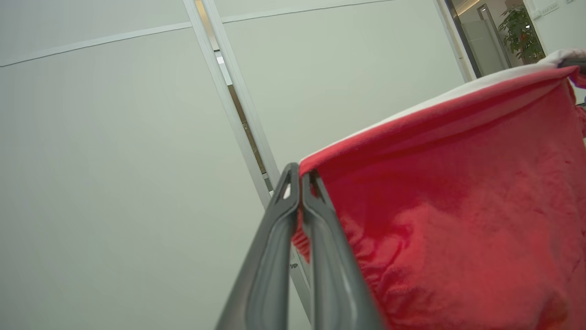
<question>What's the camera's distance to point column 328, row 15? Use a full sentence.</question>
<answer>The picture puts point column 328, row 15 at a depth of 0.798 meters.</answer>
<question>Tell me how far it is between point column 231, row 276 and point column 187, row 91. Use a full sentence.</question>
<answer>Measured in 3D, the distance from point column 231, row 276 to point column 187, row 91 is 0.522 meters.</answer>
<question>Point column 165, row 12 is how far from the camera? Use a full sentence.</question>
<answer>From the lens, point column 165, row 12 is about 0.614 meters away.</answer>
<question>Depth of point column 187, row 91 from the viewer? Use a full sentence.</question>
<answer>The camera is separated from point column 187, row 91 by 0.616 meters.</answer>
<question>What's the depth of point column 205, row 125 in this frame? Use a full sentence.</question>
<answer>The camera sees point column 205, row 125 at a depth of 0.624 meters.</answer>
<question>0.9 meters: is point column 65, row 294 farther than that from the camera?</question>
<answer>No</answer>
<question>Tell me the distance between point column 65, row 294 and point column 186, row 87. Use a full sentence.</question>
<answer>From point column 65, row 294 to point column 186, row 87 it is 0.585 meters.</answer>
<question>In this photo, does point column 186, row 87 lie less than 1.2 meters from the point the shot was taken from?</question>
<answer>Yes</answer>
